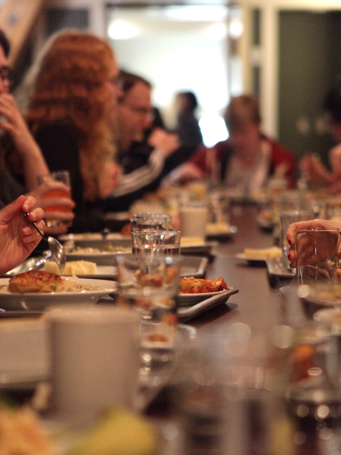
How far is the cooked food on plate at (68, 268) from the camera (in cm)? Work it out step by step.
Edge pixels: (44, 268), (96, 267)
Real span: about 12.4 cm
Span in pixels = sqrt((96 - 44)^2 + (268 - 267)^2) = 52 px
Focal length: about 710 px
Depth = focal length * real span / span in pixels = 710 * 12.4 / 52 = 169.3 cm
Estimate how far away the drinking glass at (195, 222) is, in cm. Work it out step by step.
Edge pixels: (193, 202), (193, 236)
Real span: about 12.3 cm
Span in pixels = 236 - 202 = 34 px
Depth = focal length * real span / span in pixels = 710 * 12.3 / 34 = 256.9 cm
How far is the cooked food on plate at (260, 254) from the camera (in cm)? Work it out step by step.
Edge pixels: (243, 254), (282, 252)
Real span: about 11.5 cm
Span in pixels = sqrt((282 - 243)^2 + (254 - 252)^2) = 39 px
Depth = focal length * real span / span in pixels = 710 * 11.5 / 39 = 209.4 cm
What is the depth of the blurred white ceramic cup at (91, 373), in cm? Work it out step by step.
Edge pixels: (85, 306), (85, 425)
Real span: about 12.8 cm
Span in pixels = 425 - 306 = 119 px
Depth = focal length * real span / span in pixels = 710 * 12.8 / 119 = 76.4 cm
